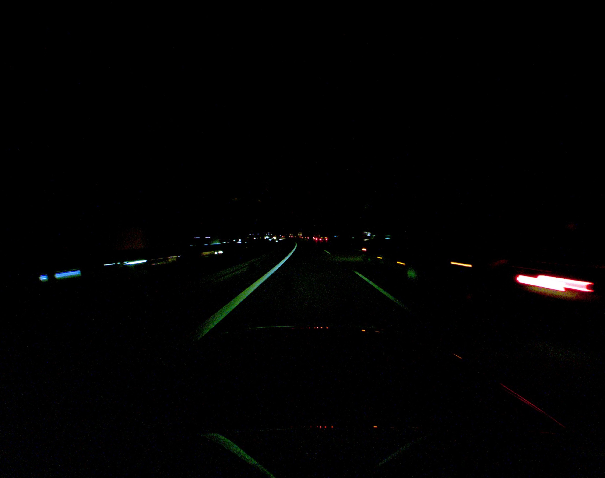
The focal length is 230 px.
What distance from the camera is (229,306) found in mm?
5187

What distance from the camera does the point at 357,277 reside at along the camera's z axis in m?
8.62

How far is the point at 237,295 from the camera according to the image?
6.18 metres

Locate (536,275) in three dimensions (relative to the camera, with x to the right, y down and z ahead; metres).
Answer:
(2.95, 0.48, 2.91)

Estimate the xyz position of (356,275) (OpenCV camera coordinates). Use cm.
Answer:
(200, 151, 908)

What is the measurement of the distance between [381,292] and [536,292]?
3.50 metres

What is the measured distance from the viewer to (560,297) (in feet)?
9.59

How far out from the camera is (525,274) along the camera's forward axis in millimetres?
3037

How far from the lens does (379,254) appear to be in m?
9.25

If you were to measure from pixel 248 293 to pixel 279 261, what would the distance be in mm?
8693

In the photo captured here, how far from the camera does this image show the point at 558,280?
269cm

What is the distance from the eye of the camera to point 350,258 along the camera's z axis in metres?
16.5

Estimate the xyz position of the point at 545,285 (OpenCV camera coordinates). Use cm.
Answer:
(306, 61, 290)

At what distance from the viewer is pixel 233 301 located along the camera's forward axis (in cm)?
562
